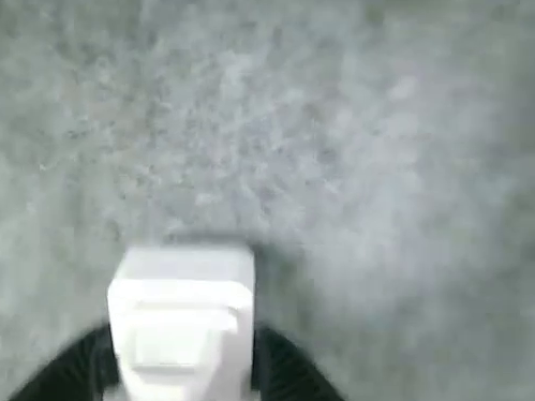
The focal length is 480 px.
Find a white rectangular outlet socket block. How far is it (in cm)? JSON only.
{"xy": [199, 311], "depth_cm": 10.5}
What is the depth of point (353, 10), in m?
0.09
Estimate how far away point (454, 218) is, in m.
0.10
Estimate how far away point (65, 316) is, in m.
0.14
